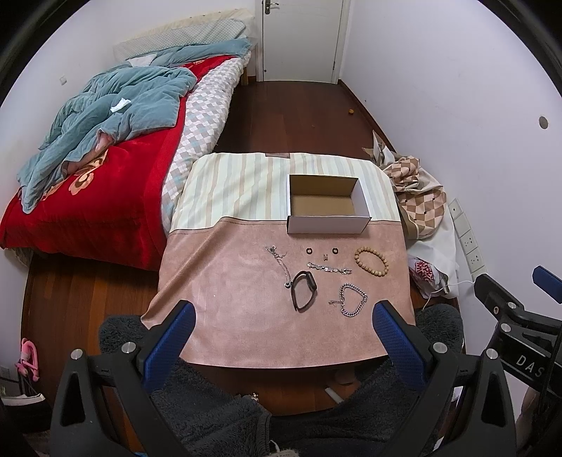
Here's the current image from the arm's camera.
From the lens, pixel x=382, y=231 is about fifty centimetres away.
Pixel x=452, y=243 is at a depth of seventy-five centimetres.
The camera is separated from pixel x=247, y=150 by one hundred thirty centimetres.
Straight-line distance, pixel x=236, y=152 to pixel x=382, y=231: one hundred ten centimetres.
The camera is separated from pixel x=129, y=92 by sixty-four centimetres.
Along the camera's viewing axis, pixel x=236, y=152 is one hundred twenty-eight centimetres out.
The distance of pixel x=254, y=105 from pixel x=247, y=150 is about sixty-eight centimetres.
As the crow flies, pixel x=129, y=92 to pixel x=247, y=284 is one hundred five centimetres.
